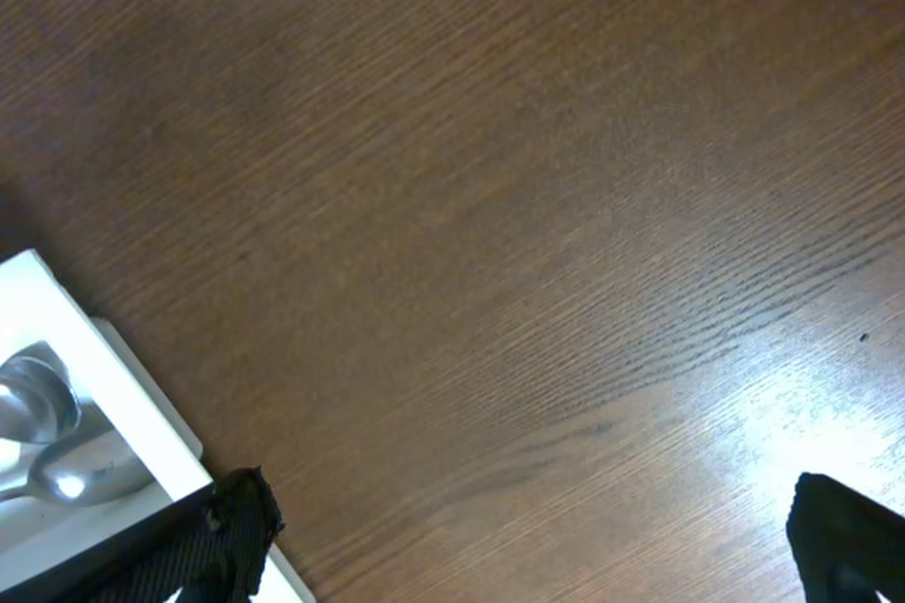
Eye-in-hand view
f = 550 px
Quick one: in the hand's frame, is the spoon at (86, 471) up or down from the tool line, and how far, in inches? down: 4.1 in
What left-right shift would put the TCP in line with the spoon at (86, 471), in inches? left: 8.0 in
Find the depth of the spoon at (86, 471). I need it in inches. 9.8 in
